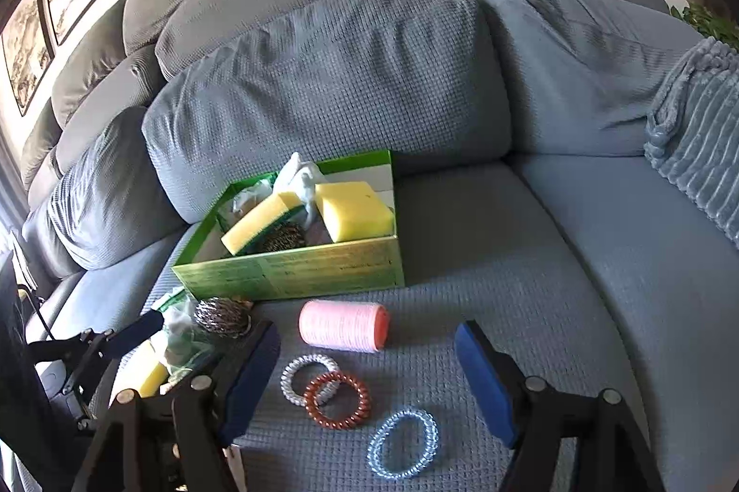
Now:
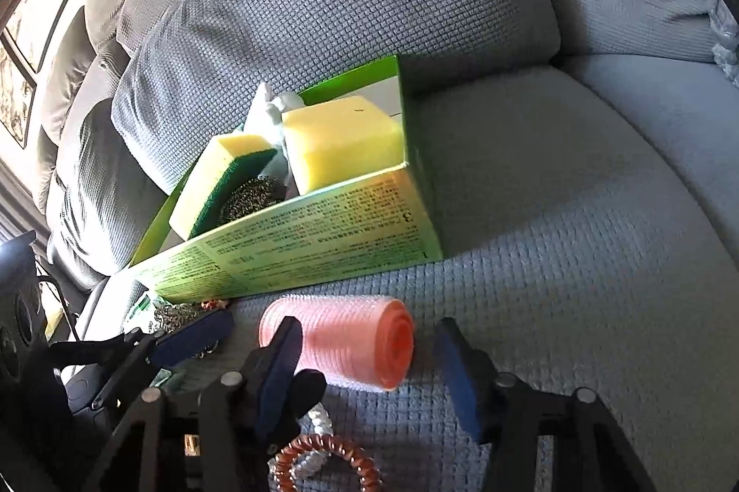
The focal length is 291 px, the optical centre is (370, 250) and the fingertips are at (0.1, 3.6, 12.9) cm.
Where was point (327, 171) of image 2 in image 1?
[348, 233]
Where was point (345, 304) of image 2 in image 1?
[355, 306]
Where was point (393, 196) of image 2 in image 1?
[384, 252]
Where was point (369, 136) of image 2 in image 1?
[375, 217]
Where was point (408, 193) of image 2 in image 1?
[393, 252]
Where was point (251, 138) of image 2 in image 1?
[292, 195]
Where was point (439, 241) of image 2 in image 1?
[404, 276]
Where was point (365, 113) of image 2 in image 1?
[371, 199]
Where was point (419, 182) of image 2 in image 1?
[400, 245]
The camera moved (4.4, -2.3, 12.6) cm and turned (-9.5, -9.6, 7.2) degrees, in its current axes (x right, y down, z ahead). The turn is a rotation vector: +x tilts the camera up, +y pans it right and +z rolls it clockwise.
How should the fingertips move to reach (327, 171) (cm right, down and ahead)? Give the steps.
In image 1: (348, 233)
Lens distortion: small
With the camera's turn undone = (348, 233) rotated by (9.5, 9.6, -7.2) degrees = (392, 184)
Disparity in x = 392 - 327 = 65 px
Pixels from centre = 392 - 370 = 22 px
Depth = (focal length * move right - pixels from centre * move ahead) / disparity = (291 * 4.4 - 22 * 12.6) / 65 = (1280.4 - 277.2) / 65 = 1003.2 / 65 = 15.4 cm
Right of the camera ~ -2.4 cm
Down from the camera ~ -4.3 cm
Offset = (right, down, depth) - fingertips = (-2.4, -4.3, 15.4) - (0.1, 3.6, 12.9) = (-2.5, -7.9, 2.5) cm
If I closed now, would that point be between the fingertips? no
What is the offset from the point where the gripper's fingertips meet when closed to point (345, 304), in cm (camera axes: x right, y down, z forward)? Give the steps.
In image 1: (355, 306)
Lens distortion: small
With the camera's turn undone = (355, 306) rotated by (9.5, 9.6, -7.2) degrees = (408, 256)
Disparity in x = 408 - 345 = 63 px
Pixels from centre = 408 - 370 = 38 px
Depth = (focal length * move right - pixels from centre * move ahead) / disparity = (291 * 4.4 - 38 * 12.6) / 63 = (1280.4 - 478.8) / 63 = 801.6 / 63 = 12.7 cm
Right of the camera = (x - centre x) * depth / focal length = (345 - 370) * 12.7 / 291 = -1.1 cm
Down from the camera = (y - centre y) * depth / focal length = (304 - 250) * 12.7 / 291 = 2.4 cm
Offset = (right, down, depth) - fingertips = (-1.1, 2.4, 12.7) - (0.1, 3.6, 12.9) = (-1.2, -1.2, -0.2) cm
If I closed now, would that point be between the fingertips? maybe
